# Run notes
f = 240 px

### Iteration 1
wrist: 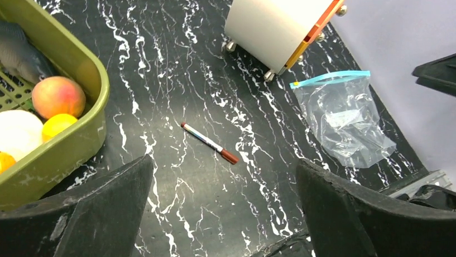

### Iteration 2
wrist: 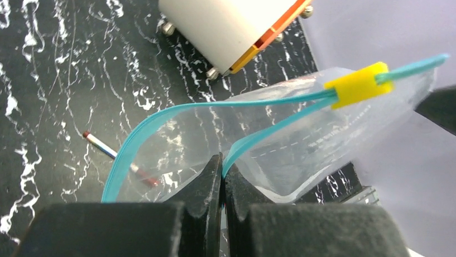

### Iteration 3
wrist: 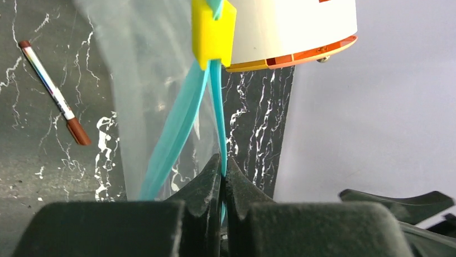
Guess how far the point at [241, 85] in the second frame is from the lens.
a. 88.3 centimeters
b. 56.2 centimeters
b
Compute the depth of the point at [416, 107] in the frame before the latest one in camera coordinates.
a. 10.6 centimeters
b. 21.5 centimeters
b
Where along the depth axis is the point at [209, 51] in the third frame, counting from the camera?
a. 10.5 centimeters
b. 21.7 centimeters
a
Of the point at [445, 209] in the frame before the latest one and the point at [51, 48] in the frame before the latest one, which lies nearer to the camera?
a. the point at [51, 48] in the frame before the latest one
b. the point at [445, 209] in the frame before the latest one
a
